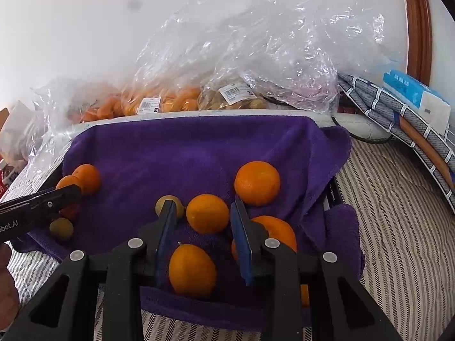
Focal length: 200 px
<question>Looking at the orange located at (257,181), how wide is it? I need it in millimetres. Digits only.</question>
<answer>39</answer>
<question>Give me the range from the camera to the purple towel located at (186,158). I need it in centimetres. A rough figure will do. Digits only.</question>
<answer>23</answer>
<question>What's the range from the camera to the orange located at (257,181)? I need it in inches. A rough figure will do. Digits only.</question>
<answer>6</answer>
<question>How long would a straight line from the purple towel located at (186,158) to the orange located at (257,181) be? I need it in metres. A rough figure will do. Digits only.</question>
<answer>0.10</answer>
